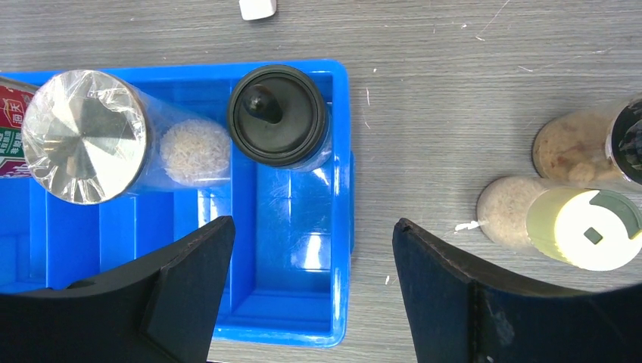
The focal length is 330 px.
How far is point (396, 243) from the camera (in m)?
0.146
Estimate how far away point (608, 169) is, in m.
0.207
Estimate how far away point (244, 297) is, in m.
0.288
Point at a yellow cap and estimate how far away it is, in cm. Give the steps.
Position in the image: (582, 221)
Endpoints: (581, 267), (587, 190)
Size in pixels = √((587 - 581)² + (267 - 190)²) = 77 px
True size ≈ 4.4 cm
Distance from the camera = focal length · true size / size in pixels = 330 · 4.4 / 77 = 18.9 cm
